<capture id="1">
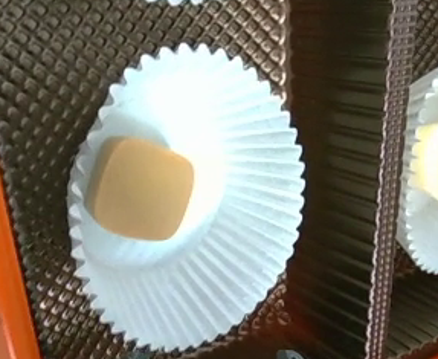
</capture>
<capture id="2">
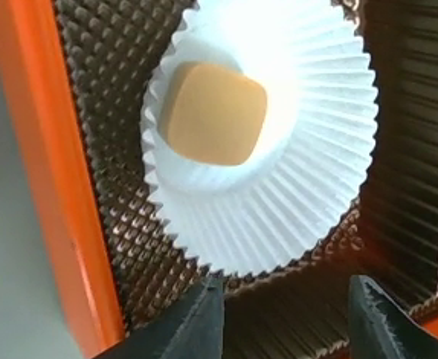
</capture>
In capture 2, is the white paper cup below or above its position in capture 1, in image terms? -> Above.
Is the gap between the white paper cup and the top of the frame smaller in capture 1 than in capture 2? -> No.
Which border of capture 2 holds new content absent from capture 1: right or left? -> Left.
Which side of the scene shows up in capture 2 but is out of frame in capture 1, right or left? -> Left.
